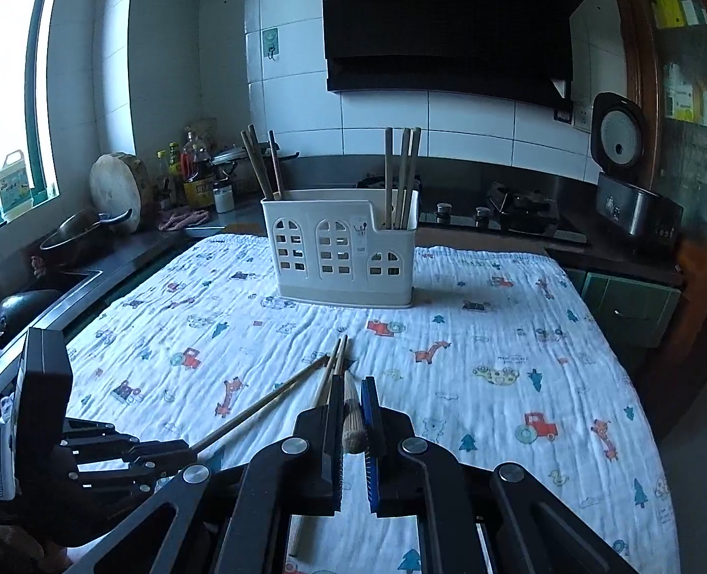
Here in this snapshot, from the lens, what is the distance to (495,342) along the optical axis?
0.34 m

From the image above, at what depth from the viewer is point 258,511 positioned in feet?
0.17

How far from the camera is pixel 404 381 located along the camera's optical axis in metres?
0.29

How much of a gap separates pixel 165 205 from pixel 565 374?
1.14 meters

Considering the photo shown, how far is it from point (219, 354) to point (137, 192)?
0.76 m

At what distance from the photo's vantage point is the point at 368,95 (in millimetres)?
1041

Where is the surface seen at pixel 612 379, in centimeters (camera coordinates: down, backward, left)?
(10.0, -26.1, -30.0)

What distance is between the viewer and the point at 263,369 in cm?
31.7

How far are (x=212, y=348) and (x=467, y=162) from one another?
1.07 meters

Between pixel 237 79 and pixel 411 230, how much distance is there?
1.24 m

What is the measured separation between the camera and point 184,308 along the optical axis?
1.412ft

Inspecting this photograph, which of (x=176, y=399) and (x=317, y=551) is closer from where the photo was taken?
(x=317, y=551)

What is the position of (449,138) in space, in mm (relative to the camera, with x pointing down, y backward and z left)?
(-563, -1057, -359)

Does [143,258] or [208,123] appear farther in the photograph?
[208,123]

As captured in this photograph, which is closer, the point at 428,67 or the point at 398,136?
the point at 428,67

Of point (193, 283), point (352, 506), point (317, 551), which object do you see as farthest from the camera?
point (193, 283)

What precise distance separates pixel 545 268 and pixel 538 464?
1.356ft

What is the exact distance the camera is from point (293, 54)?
1.00 metres

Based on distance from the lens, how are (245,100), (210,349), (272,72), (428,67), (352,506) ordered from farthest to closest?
(245,100) → (272,72) → (428,67) → (210,349) → (352,506)

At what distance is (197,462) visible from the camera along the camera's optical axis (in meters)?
0.21

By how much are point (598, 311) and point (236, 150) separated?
1302 millimetres

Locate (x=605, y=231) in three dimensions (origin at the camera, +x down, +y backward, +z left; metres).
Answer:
(-0.197, -0.776, -0.821)

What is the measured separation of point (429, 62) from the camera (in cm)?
88.0
